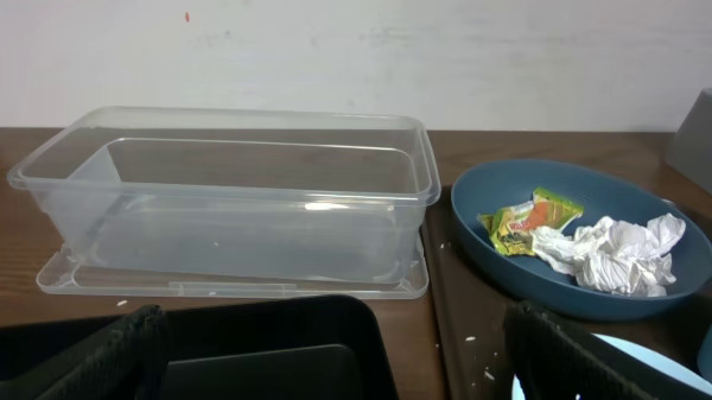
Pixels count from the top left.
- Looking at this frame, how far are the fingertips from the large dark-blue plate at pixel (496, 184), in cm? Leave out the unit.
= 36.4
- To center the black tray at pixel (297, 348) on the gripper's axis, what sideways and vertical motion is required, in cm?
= 2.7 to the left, then 15.3 down
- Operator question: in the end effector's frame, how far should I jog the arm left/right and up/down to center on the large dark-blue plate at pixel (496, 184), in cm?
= 17.3 to the right, then 10.7 down
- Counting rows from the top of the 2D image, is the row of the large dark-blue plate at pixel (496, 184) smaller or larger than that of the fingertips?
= smaller
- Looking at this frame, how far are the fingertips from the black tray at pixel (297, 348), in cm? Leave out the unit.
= 19.9
